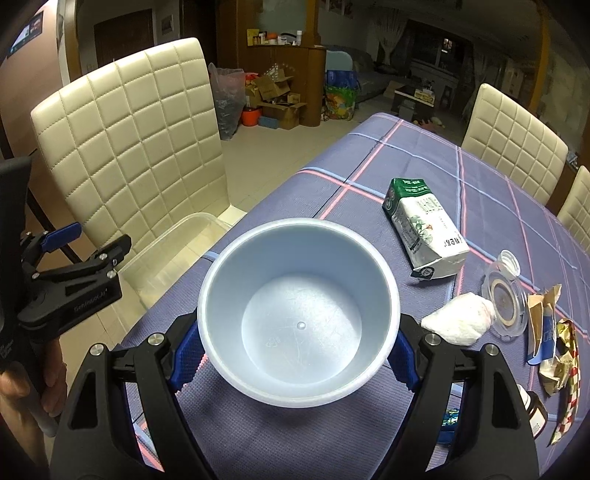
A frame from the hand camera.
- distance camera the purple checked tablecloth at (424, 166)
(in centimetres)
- around 32.3 cm
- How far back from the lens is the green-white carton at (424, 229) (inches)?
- around 7.0 in
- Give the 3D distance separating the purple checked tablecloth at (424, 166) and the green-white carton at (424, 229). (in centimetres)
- around 21.0 cm
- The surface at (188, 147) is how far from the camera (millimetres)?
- around 449 mm
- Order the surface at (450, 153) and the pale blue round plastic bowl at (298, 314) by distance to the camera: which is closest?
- the pale blue round plastic bowl at (298, 314)
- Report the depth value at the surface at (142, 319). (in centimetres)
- around 15.4 cm
